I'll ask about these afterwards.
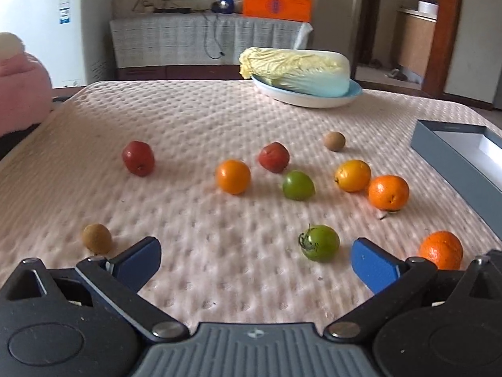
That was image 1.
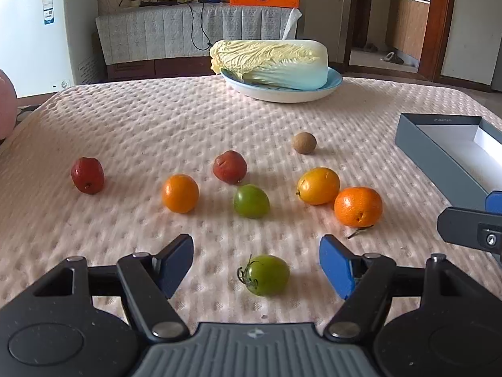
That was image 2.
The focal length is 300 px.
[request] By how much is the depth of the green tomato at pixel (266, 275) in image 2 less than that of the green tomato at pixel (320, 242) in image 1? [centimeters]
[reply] 2.7 cm
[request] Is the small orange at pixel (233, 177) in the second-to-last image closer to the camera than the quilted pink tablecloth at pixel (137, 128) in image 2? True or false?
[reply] true
